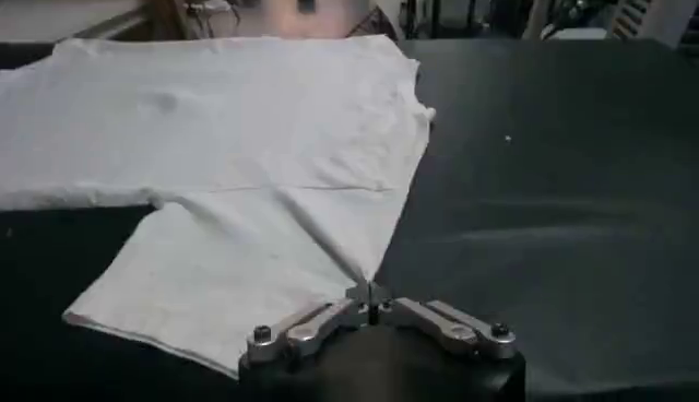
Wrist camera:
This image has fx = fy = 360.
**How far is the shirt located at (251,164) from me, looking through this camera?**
Around 33.8 cm.

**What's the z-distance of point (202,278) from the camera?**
It's roughly 24.3 cm from the lens.

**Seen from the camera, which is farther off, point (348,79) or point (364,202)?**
Point (348,79) is more distant.

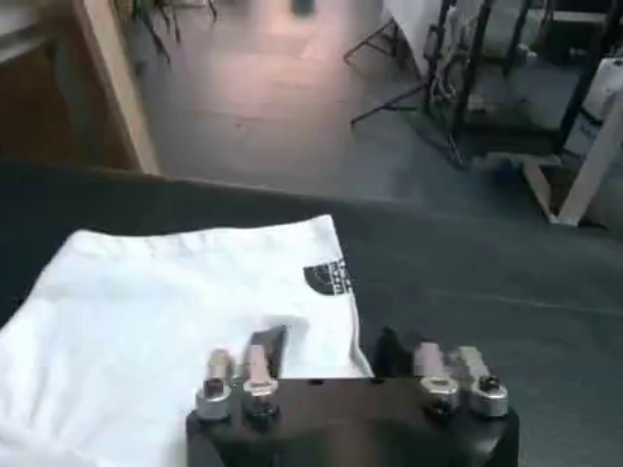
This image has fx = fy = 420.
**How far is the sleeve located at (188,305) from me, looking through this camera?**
Around 21.9 cm.

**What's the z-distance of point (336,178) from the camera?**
It's roughly 172.2 cm from the lens.

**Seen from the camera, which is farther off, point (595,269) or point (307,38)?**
Point (307,38) is more distant.

